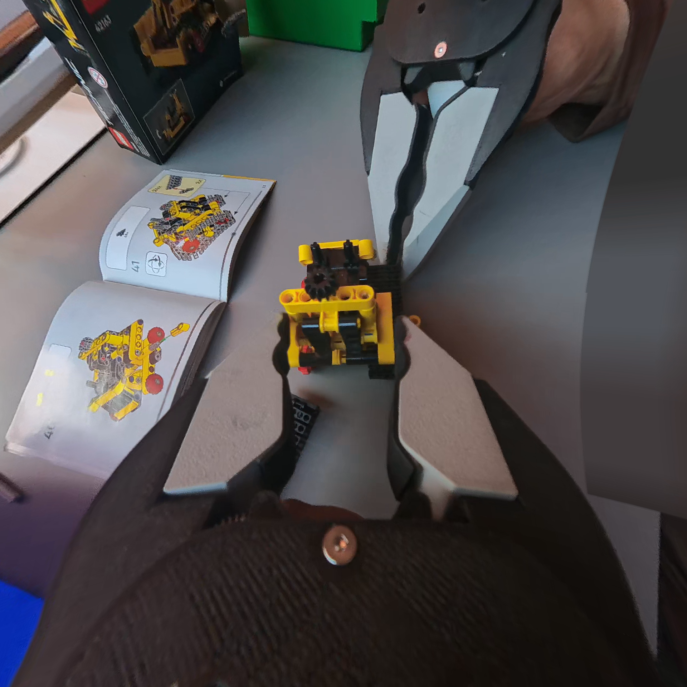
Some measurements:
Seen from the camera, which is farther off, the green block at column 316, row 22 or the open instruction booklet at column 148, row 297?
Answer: the green block
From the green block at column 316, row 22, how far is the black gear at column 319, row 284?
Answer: 34.8 centimeters
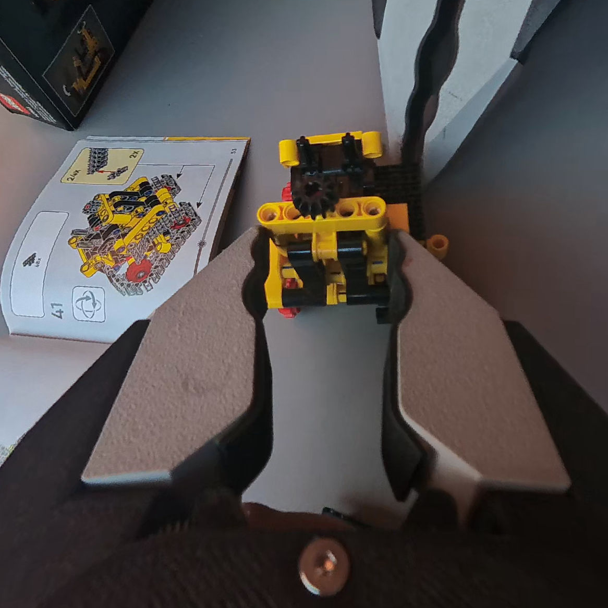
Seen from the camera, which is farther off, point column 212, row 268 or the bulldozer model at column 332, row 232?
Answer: the bulldozer model at column 332, row 232
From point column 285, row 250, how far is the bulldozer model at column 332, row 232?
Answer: 1.9 centimeters
